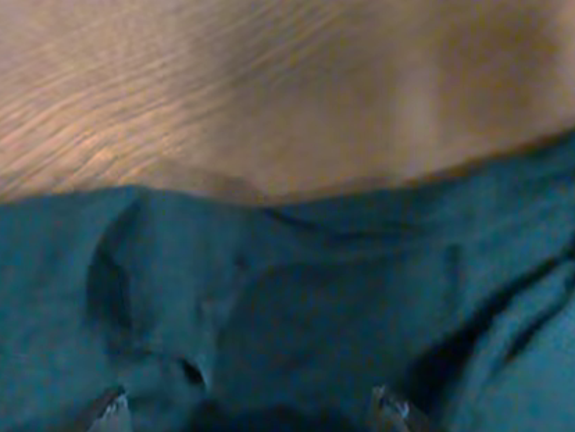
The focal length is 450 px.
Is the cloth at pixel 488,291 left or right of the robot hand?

Right, judging by the image.

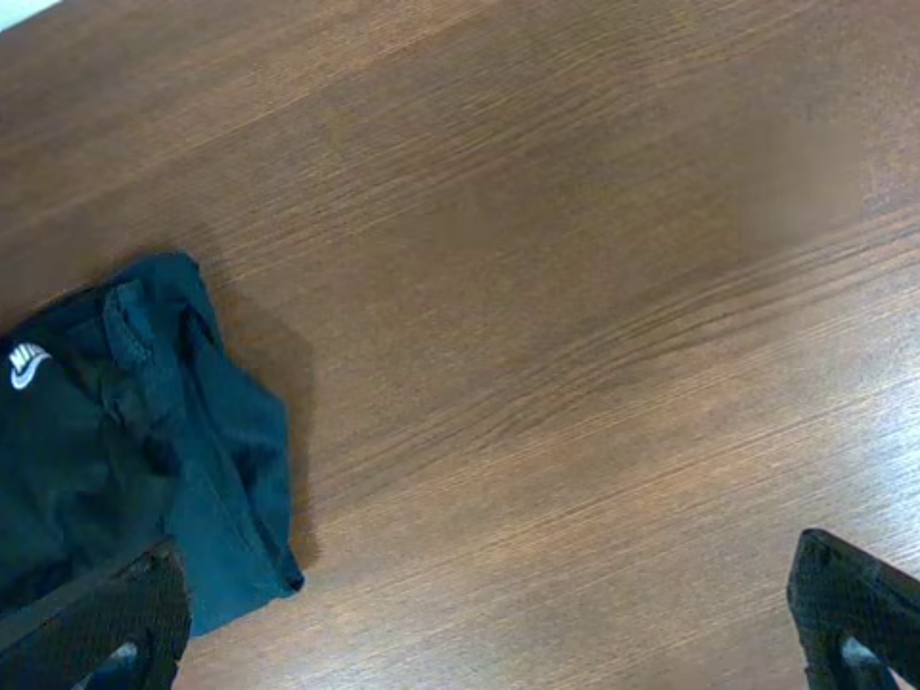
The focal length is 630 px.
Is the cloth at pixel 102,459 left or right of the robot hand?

Left, judging by the image.

